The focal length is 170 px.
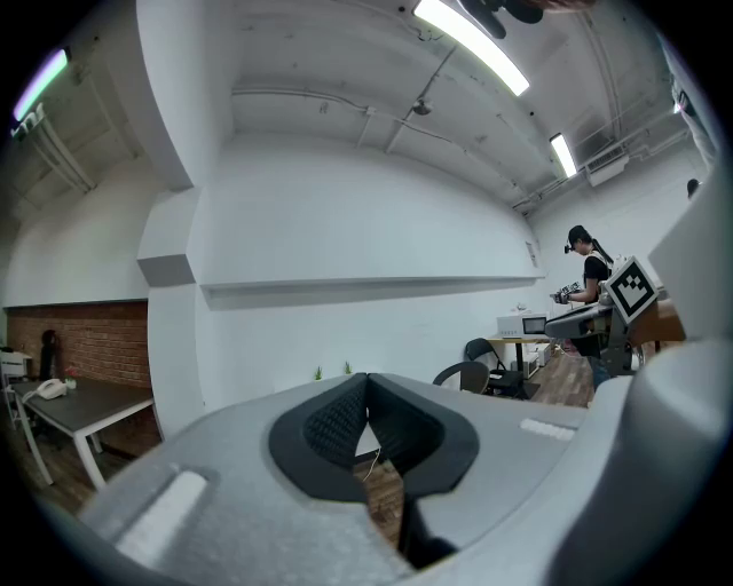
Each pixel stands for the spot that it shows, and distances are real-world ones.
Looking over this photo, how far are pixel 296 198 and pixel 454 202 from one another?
6.428ft

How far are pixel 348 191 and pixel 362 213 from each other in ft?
0.85

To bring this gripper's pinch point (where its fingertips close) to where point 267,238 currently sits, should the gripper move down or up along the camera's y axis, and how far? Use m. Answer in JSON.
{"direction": "up", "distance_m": 0.420}

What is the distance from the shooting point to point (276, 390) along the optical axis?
1.04 meters

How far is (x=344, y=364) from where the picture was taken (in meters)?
1.25

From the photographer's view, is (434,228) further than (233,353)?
Yes

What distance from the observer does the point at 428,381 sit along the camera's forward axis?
57.49 inches

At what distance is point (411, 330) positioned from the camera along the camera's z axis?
151.3 centimetres

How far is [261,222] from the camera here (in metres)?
1.11

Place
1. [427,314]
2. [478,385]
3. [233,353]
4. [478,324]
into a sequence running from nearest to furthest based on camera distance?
[233,353] < [478,385] < [427,314] < [478,324]

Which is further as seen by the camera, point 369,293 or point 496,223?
point 496,223

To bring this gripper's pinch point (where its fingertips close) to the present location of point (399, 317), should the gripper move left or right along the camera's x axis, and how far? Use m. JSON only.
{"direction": "right", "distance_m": 0.283}

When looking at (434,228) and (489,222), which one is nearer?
(434,228)

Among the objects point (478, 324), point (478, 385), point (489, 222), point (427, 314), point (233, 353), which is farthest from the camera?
point (489, 222)

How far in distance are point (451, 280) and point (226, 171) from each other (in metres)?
2.50

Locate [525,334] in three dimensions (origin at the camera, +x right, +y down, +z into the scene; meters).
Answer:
(1.693, 0.475, 1.429)

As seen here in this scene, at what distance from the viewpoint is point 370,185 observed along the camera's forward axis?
1.55 metres

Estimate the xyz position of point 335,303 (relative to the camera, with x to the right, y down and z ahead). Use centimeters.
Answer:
(-24.4, 10.6, 133.3)

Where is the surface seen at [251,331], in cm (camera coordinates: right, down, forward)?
(-81.0, 29.0, 107.3)

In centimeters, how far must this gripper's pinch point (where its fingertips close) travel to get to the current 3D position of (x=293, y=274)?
113.0

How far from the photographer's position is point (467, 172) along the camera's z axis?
2209 millimetres

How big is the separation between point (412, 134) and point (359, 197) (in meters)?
1.19

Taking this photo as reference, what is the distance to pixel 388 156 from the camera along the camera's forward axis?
5.895 feet

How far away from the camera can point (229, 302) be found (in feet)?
3.47

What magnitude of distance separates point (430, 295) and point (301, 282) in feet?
3.98

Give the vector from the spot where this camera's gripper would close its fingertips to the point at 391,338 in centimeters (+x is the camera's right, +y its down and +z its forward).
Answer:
(20.3, 35.4, 131.8)

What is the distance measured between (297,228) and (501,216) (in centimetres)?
341.5
